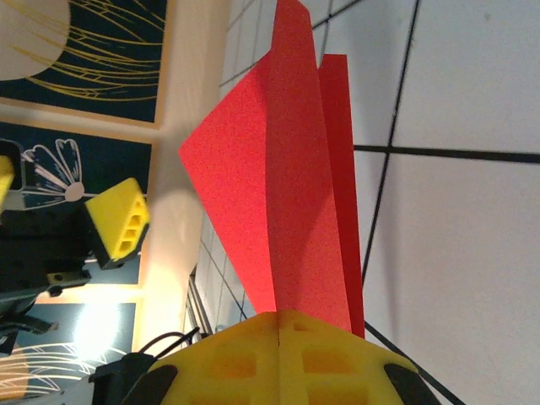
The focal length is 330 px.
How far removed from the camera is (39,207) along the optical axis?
2.071 ft

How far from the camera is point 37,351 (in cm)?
67.4

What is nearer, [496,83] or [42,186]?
[496,83]

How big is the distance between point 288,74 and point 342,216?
61 millimetres

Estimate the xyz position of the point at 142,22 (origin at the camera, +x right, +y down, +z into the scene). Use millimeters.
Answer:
(-245, -353, 634)

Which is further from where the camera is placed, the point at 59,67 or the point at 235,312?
the point at 59,67

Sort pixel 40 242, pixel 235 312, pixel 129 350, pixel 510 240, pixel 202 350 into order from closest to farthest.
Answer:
pixel 202 350
pixel 510 240
pixel 40 242
pixel 235 312
pixel 129 350

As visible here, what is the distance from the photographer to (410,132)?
17.2cm

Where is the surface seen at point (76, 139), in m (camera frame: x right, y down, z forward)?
(-0.370, -0.127, 0.633)

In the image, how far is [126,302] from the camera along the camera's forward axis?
2.371ft

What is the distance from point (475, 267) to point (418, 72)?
0.100m

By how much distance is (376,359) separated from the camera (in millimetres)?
64

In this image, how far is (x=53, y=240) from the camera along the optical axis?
259 millimetres

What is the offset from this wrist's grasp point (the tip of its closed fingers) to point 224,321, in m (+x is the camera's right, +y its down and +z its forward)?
(-0.065, 0.127, 0.374)

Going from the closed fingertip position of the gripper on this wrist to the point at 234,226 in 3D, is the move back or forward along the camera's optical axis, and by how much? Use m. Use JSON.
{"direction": "forward", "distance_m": 0.044}

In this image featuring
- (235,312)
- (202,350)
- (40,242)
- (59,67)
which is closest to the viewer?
(202,350)

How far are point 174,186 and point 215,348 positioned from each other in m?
0.674

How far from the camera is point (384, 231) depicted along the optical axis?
0.184m

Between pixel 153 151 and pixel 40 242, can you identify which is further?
pixel 153 151

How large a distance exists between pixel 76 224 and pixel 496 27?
1.008 ft

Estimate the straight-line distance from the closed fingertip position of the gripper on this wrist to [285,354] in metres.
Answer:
0.027

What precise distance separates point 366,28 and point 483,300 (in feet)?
0.577

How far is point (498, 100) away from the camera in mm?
130

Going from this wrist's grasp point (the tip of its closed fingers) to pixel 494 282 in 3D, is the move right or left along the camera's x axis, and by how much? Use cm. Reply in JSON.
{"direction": "right", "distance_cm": 8.3}

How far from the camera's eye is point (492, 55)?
0.440ft

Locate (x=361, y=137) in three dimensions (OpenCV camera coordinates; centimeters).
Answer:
(5.8, -4.3, 21.0)

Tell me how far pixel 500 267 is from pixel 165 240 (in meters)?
0.682
